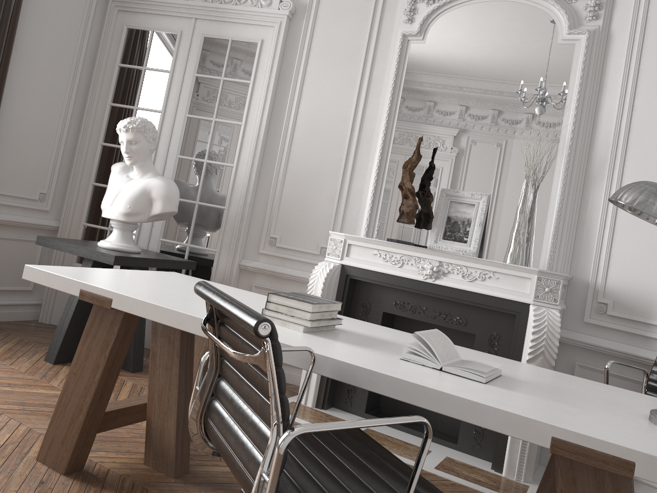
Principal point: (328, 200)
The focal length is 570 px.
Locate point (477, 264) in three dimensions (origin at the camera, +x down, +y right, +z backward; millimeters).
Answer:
(374, 875, -3328)

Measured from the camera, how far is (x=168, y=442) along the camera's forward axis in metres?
2.38

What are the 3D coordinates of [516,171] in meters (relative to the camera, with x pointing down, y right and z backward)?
(-0.19, 1.22, -3.68)

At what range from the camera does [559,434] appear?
137 cm

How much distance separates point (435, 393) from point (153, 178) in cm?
283

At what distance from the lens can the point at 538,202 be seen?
3590 mm

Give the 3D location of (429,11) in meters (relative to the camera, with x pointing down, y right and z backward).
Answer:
(-1.36, 0.73, -4.08)

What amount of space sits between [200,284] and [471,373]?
0.87 meters

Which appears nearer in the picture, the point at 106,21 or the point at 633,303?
the point at 633,303

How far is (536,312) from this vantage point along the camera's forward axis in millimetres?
3075

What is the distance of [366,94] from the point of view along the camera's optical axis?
4283 millimetres

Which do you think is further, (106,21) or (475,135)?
(106,21)

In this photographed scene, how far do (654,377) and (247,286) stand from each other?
8.86 feet

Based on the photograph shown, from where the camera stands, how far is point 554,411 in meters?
1.52

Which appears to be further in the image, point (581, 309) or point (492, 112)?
point (492, 112)

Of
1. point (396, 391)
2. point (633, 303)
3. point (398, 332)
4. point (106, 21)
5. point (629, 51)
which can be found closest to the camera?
point (396, 391)

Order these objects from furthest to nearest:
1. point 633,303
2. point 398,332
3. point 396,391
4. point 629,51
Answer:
point 629,51 > point 633,303 > point 398,332 > point 396,391

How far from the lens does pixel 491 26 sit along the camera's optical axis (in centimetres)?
390

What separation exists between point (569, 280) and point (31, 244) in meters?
3.97

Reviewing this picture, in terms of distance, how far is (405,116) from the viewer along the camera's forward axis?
4.09m

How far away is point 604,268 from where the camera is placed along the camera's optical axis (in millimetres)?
3347

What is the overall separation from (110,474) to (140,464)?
155mm

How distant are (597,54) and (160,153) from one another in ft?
10.6
